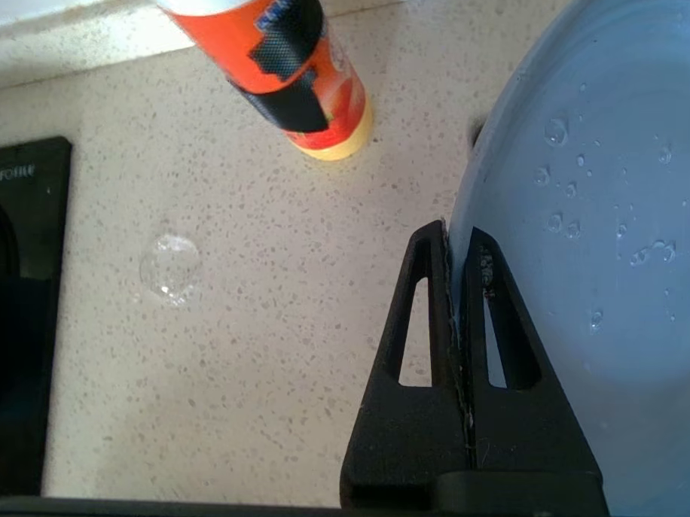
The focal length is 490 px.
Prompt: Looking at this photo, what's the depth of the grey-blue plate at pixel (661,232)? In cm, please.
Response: It's roughly 16.7 centimeters from the lens.

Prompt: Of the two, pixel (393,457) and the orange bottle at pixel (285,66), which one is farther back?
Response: It would be the orange bottle at pixel (285,66).

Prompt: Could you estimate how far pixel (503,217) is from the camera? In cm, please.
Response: Estimated at 14.1 centimeters.

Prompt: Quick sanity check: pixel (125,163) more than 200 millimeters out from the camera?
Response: yes

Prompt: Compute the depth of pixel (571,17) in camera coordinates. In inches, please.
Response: I'd estimate 4.7 inches.

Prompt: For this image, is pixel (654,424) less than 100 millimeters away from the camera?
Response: no

